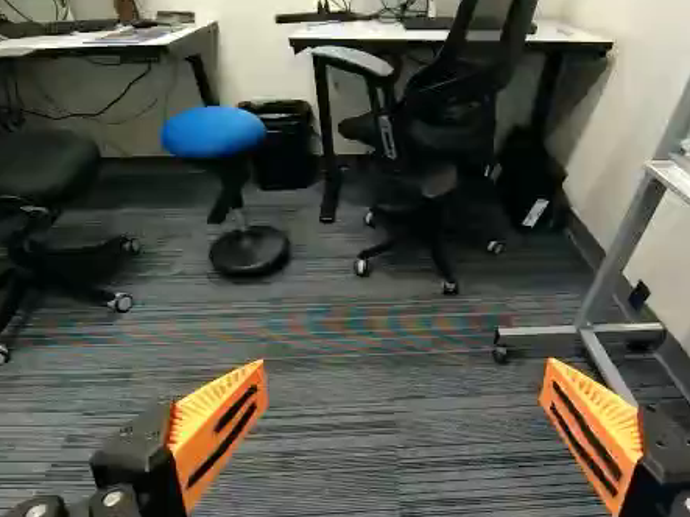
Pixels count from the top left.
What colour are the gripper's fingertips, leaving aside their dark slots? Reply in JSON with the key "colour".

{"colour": "orange"}

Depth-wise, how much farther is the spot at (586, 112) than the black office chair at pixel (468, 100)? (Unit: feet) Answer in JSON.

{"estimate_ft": 1.4}

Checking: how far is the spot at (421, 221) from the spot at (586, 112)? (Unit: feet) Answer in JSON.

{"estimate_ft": 2.8}

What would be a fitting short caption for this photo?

Robot gripper facing an office workspace

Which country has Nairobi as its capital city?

Nairobi is the capital of Kenya.

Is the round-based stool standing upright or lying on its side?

Standing upright

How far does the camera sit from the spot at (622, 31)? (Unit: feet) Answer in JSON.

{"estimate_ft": 4.3}

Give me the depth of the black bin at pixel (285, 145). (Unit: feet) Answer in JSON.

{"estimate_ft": 6.7}

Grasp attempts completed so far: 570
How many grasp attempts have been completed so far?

570 grasp attempts

